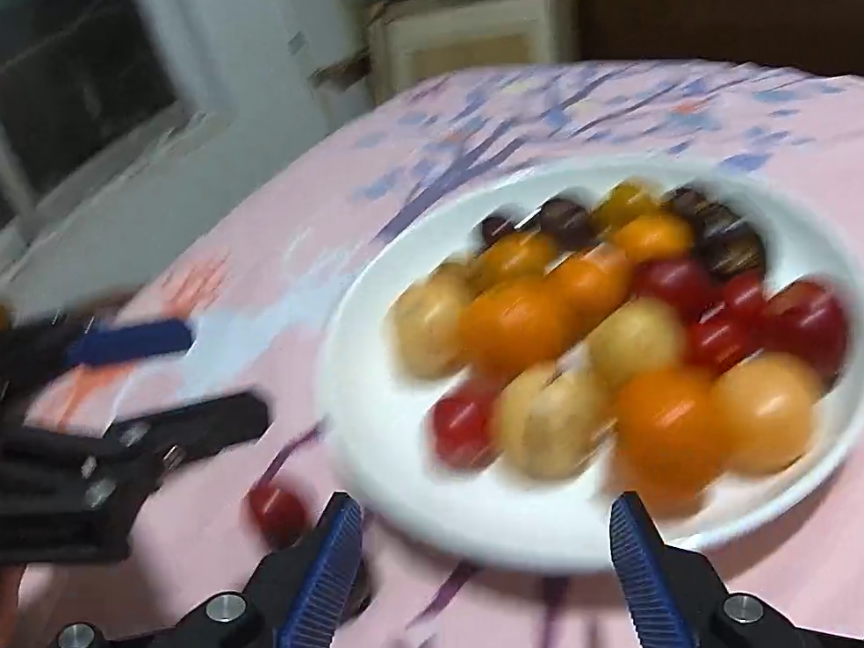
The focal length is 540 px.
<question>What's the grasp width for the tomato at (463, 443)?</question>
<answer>2.3 cm</answer>
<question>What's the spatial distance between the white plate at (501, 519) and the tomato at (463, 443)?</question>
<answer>3.2 cm</answer>
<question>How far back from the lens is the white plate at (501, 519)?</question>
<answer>19.4 cm</answer>
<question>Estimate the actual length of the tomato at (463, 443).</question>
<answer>3.3 cm</answer>
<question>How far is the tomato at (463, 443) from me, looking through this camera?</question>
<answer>20.2 cm</answer>
